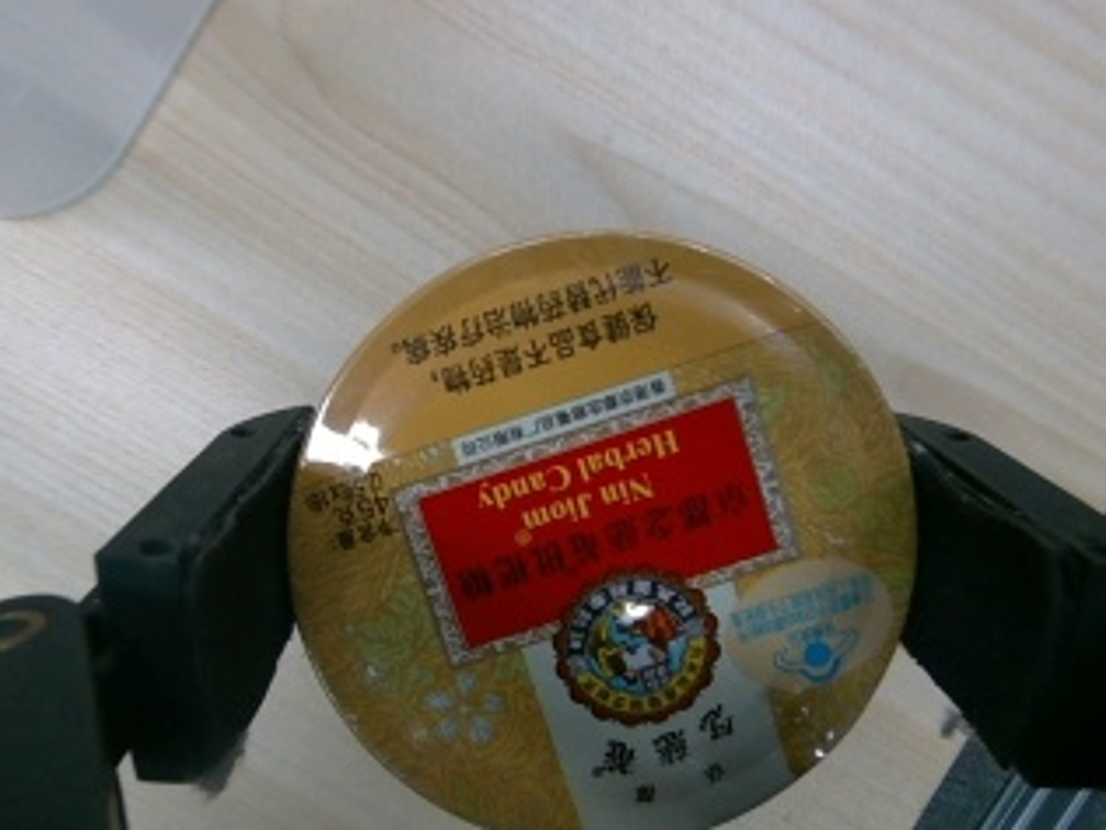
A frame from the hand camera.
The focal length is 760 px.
How far apart, point to point, are the red label at (645, 499) and the round candy tin at (603, 537)? Roughly is fine.
Answer: roughly 5 millimetres
In the real world, how wide is the red label? Roughly is fine.
Answer: roughly 12 millimetres
what length is the red label
Roughly is fine.
Answer: roughly 31 millimetres
